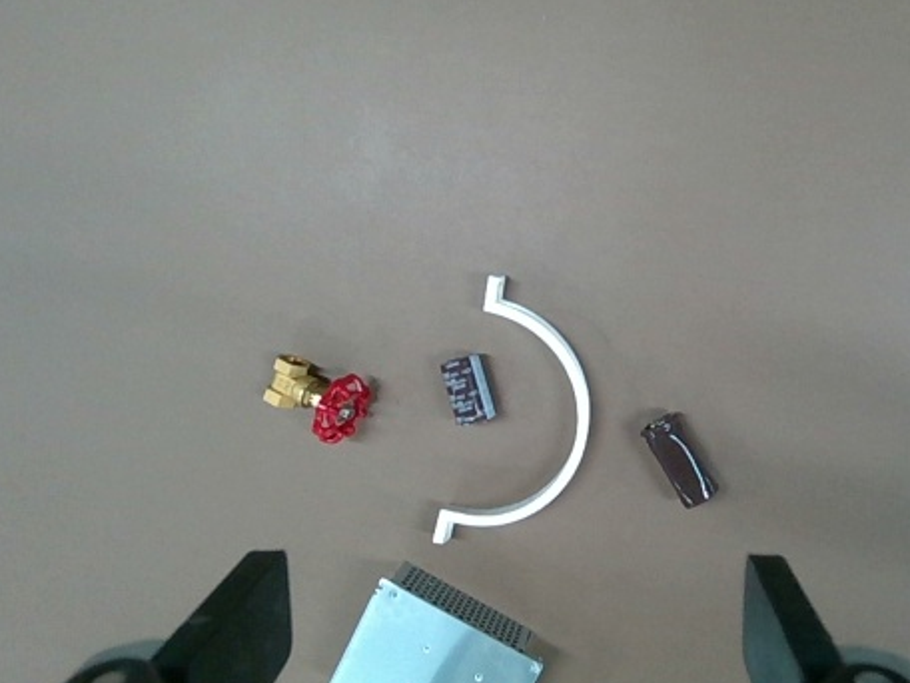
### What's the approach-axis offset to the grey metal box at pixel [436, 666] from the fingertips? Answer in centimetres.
36.0 cm

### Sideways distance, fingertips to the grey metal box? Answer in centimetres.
left 8.1 cm

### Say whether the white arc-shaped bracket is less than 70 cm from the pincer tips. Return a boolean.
true

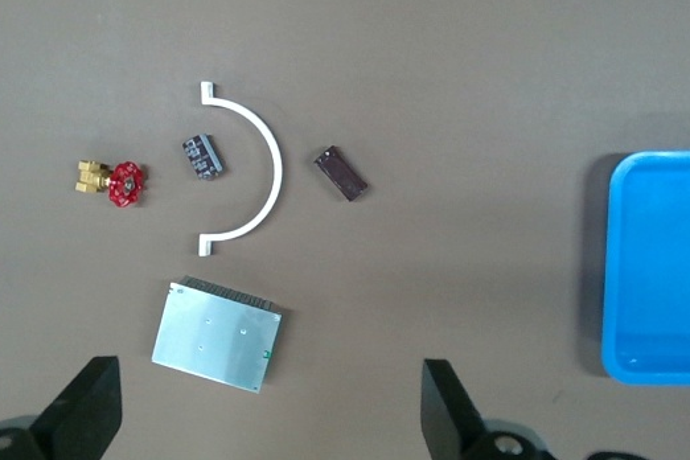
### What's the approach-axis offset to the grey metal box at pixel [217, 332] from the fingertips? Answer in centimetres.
40.3 cm

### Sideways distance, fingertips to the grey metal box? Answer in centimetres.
left 8.7 cm

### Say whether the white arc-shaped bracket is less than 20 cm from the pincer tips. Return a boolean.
false

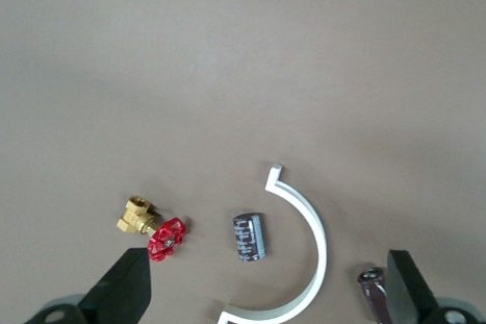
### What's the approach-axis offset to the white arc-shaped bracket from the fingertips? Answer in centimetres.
26.7 cm

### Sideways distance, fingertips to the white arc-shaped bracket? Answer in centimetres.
left 5.7 cm

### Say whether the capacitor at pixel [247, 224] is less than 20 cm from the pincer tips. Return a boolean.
false

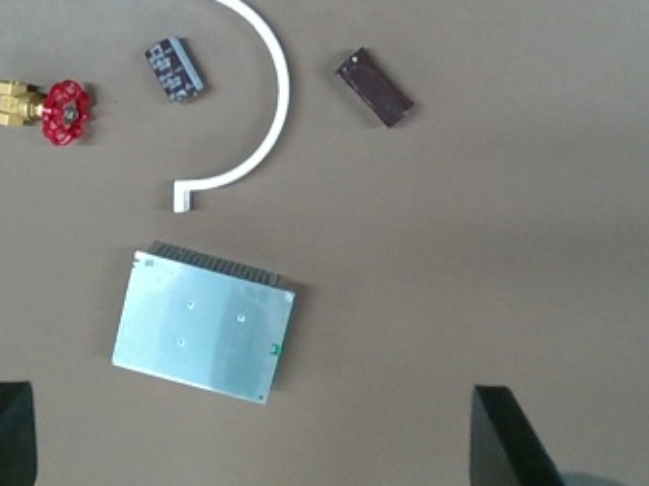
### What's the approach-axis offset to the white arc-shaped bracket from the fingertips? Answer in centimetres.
42.5 cm

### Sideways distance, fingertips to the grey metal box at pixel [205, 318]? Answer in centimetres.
left 6.4 cm

